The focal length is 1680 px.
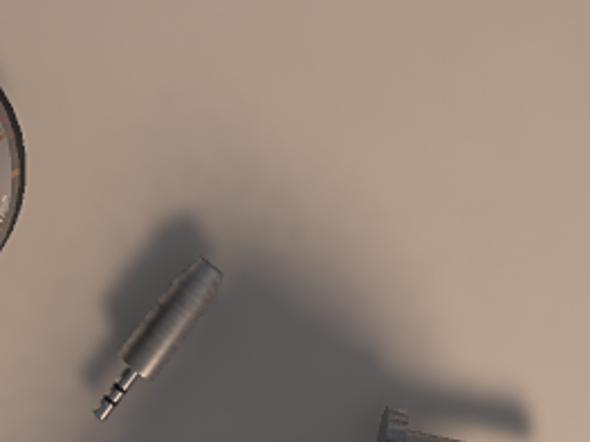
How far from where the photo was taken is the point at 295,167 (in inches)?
14.89

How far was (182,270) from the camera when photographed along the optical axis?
37.9 centimetres

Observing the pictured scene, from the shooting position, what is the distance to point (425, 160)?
1.245 feet

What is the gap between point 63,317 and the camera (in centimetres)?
37.9

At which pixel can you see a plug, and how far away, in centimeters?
(164, 328), 37.0 centimeters
